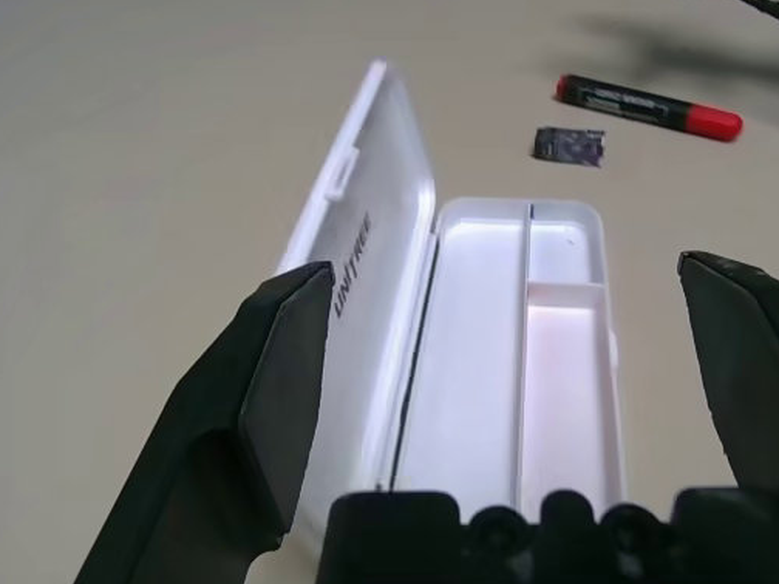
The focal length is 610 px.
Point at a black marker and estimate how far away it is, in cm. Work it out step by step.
Pixel: (612, 99)
Opposite edges: (556, 86), (740, 129)
Apparent span = sqrt((740 - 556)^2 + (129 - 86)^2) = 189 px
Real span ≈ 12.1 cm
Depth = focal length * real span / apparent span = 610 * 12.1 / 189 = 39.1 cm
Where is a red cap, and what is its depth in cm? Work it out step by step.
Pixel: (713, 122)
Opposite edges: (686, 117), (739, 130)
Apparent span = sqrt((739 - 686)^2 + (130 - 117)^2) = 55 px
Real span ≈ 3.2 cm
Depth = focal length * real span / apparent span = 610 * 3.2 / 55 = 35.5 cm
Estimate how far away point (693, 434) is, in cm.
23.3
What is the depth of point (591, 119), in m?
0.406
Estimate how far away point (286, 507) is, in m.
0.091
